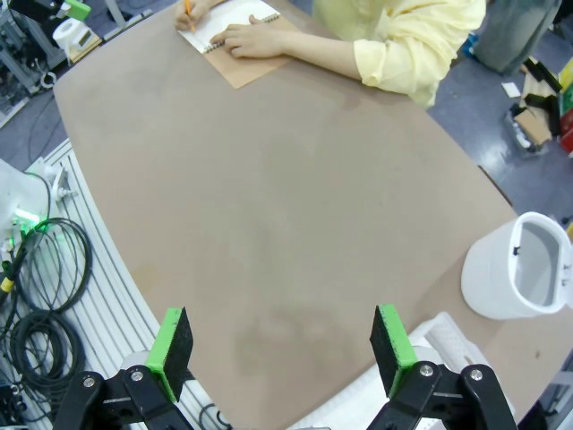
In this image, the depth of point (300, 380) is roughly 16.8 inches.
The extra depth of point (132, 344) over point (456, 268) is 4.1 inches.
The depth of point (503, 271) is 13.5 inches.
